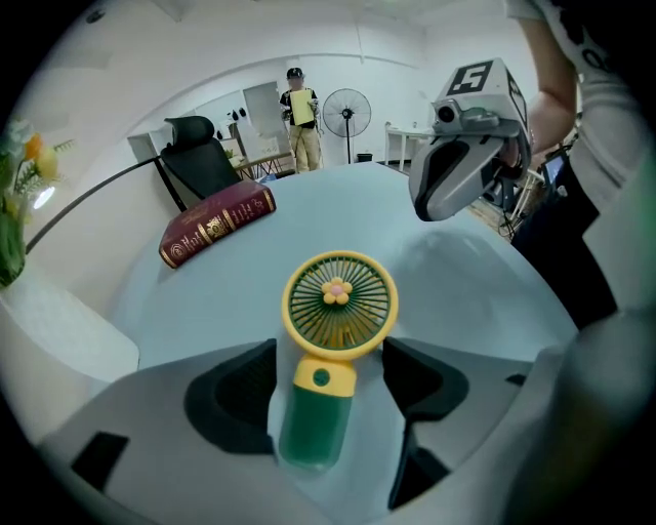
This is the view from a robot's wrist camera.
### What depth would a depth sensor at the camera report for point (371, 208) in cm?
About 25.2 centimetres.

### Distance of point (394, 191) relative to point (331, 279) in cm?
About 29.1 centimetres.

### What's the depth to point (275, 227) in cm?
About 24.4 centimetres.

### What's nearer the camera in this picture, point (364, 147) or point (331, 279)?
Point (331, 279).

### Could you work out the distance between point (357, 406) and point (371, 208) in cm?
About 26.2 centimetres.

